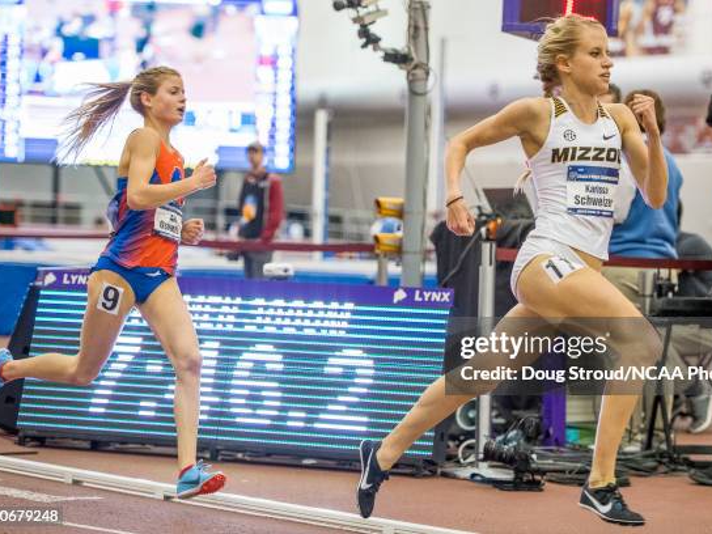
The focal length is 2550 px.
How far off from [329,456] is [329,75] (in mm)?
31837

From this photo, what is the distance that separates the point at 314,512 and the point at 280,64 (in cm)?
1735

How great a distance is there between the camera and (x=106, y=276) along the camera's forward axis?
11.4 m

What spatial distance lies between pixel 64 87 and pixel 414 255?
38.8 ft

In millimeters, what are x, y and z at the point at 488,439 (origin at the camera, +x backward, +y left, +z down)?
(-14758, -770, 998)

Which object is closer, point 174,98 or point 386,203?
point 174,98

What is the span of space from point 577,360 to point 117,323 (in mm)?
4061

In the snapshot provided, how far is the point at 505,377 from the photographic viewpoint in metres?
10.7

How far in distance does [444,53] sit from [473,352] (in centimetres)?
2488

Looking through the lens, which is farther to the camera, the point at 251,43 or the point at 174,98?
the point at 251,43

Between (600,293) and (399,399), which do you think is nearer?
(600,293)

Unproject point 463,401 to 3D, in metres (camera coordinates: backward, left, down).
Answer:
(-10.59, -0.45, 0.56)

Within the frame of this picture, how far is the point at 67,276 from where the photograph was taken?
15.8m

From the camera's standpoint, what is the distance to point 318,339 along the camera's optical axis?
1484cm

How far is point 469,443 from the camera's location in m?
15.4

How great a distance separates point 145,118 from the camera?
38.3 ft

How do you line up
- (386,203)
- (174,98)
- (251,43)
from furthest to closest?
(251,43), (386,203), (174,98)

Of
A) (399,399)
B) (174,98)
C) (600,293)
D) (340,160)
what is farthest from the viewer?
(340,160)

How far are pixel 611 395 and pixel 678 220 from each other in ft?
26.3

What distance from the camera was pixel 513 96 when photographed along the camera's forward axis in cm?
4286

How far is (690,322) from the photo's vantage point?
1598 centimetres

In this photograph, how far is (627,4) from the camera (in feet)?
133

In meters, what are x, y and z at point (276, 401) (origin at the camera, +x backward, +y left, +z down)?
(-14.78, 0.46, 0.78)
